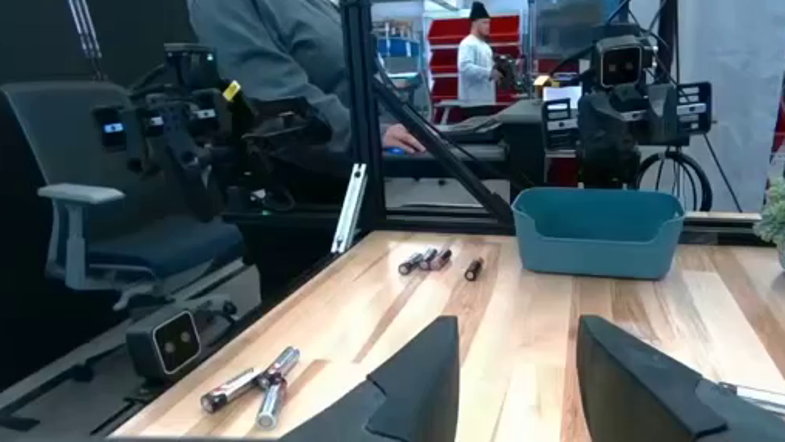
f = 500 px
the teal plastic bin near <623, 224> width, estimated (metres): 0.186
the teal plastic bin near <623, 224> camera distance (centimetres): 67.3
